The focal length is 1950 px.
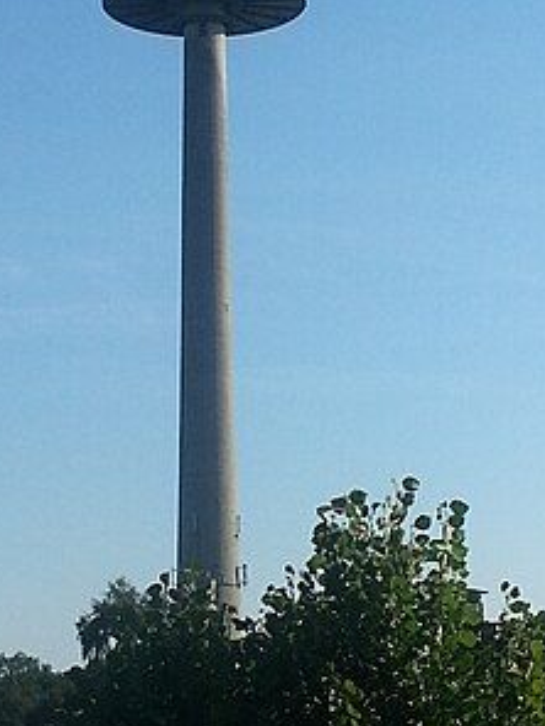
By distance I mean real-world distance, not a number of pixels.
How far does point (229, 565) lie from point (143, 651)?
58189 mm

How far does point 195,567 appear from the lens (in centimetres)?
1697

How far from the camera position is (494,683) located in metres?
14.1

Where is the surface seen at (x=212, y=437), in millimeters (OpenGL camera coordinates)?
(-2301, -2859, -74612)

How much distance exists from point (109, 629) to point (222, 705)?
2.77m

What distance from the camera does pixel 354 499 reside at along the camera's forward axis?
1469cm

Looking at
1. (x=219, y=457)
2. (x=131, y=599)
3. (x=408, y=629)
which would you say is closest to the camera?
(x=408, y=629)

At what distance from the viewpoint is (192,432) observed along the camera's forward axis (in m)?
74.8

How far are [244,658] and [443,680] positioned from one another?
2.06m

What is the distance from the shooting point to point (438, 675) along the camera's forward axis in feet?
45.4

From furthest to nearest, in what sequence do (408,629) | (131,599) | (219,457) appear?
1. (219,457)
2. (131,599)
3. (408,629)

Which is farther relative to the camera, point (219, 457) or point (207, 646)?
point (219, 457)

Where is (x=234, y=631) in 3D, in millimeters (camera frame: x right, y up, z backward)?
(-311, -2175, -15968)

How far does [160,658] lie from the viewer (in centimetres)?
1574

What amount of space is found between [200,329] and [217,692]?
60664mm

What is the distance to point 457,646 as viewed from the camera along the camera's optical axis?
13945 millimetres

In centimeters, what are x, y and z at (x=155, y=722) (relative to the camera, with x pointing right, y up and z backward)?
(-91, -278, -1530)

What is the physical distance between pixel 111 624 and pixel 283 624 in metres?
2.60

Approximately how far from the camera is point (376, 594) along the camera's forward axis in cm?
1428

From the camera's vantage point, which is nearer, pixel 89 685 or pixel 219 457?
pixel 89 685

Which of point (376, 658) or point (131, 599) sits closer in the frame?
point (376, 658)

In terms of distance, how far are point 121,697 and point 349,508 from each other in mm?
2490

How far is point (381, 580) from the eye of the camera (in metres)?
14.4
